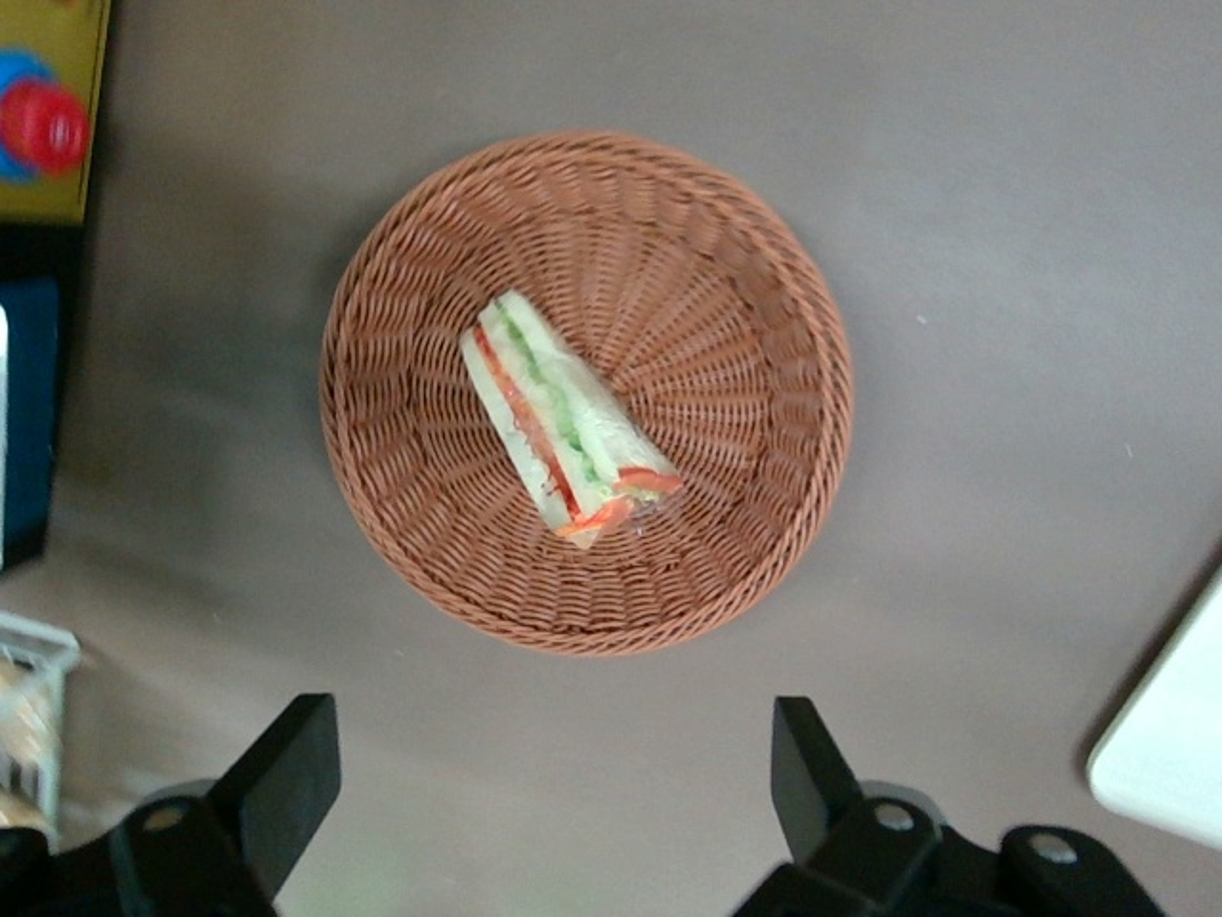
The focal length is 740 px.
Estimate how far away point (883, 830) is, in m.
0.10
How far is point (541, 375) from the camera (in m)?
0.39
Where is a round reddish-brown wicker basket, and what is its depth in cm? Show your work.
Pixel: (764, 289)
Endpoints: (321, 394), (852, 394)
Size in the image = 852 - 321 = 531 px
True size: about 29.2 cm
Distance from the camera = focal length * true size / size in the image = 740 * 29.2 / 531 = 40.7 cm
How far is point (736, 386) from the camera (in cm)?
43.4
